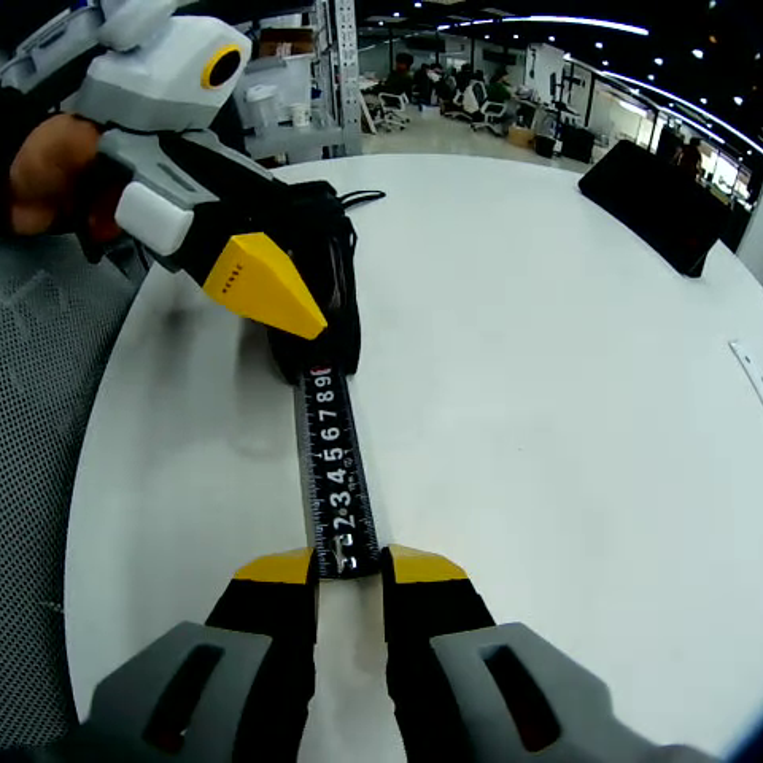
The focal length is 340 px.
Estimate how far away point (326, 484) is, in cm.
12.8
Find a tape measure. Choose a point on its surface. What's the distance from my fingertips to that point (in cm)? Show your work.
Where the fingertips would meet: at (349, 544), depth ≈ 12.5 cm
Tape measure: at (344, 528), depth ≈ 11.7 cm
Forward = object depth - fingertip depth = 11.7 - 12.5 = -0.8 cm
Right of the fingertips ≈ -0.2 cm
Down from the fingertips ≈ -1.1 cm
Straight-line distance = √(forward² + right² + down²) = √((-0.8)² + (-0.2)² + (-1.1)²) = 1.4 cm
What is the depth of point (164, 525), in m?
0.135
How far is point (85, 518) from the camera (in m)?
0.135
